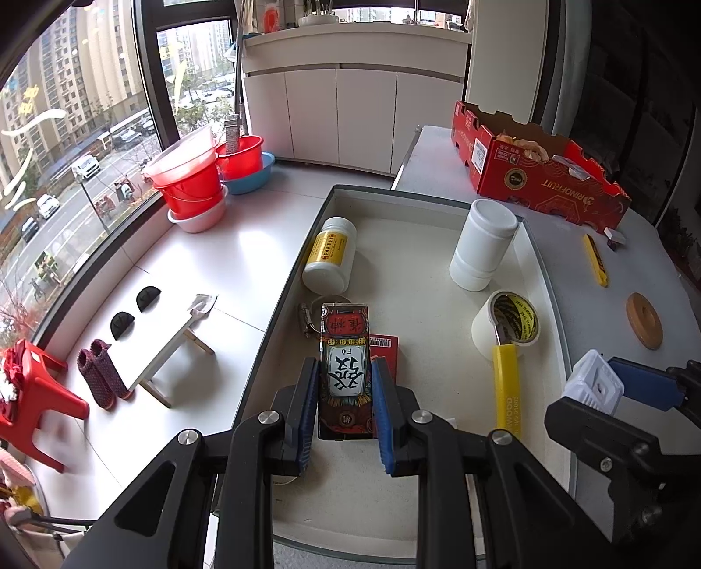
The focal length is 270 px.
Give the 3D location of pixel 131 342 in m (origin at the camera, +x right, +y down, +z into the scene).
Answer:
(-0.588, 0.121, 0.568)

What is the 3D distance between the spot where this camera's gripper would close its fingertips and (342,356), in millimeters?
13

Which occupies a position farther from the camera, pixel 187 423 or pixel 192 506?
pixel 187 423

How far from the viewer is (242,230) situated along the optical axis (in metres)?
1.12

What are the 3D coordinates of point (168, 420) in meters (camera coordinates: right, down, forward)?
(-0.529, 0.366, 0.624)

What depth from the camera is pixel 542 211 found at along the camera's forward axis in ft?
0.99

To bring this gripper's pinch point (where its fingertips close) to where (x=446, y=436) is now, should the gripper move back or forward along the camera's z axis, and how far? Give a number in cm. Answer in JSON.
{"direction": "back", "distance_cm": 6.2}

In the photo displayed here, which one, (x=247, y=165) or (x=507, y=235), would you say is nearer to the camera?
(x=507, y=235)

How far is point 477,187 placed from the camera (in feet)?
1.02

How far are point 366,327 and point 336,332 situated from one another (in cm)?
1.5

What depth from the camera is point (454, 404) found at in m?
0.16

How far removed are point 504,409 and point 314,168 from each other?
1.56m

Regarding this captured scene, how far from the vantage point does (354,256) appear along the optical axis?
23.6cm

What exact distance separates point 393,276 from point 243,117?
5.480 ft

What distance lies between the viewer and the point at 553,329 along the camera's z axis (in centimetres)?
16.2

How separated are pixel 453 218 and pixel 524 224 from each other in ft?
0.26

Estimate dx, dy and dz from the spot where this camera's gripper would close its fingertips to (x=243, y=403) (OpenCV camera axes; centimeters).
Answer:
(-5.4, 2.2, 0.0)

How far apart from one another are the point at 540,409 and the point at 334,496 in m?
0.16

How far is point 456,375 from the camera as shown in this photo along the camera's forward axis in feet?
0.55

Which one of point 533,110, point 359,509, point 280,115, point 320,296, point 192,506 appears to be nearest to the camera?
point 192,506

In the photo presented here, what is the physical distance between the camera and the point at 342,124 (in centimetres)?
112.1

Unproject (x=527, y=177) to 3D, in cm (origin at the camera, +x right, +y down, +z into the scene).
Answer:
(24.4, -16.1, 27.0)

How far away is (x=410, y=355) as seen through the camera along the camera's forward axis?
7.05 inches

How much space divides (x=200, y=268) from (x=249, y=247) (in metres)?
0.22

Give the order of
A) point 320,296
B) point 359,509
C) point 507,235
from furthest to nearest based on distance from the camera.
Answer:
point 320,296
point 507,235
point 359,509

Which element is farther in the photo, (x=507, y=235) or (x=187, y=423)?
(x=187, y=423)

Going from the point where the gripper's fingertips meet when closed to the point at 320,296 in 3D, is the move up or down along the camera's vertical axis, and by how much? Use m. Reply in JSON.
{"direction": "up", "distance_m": 0.037}
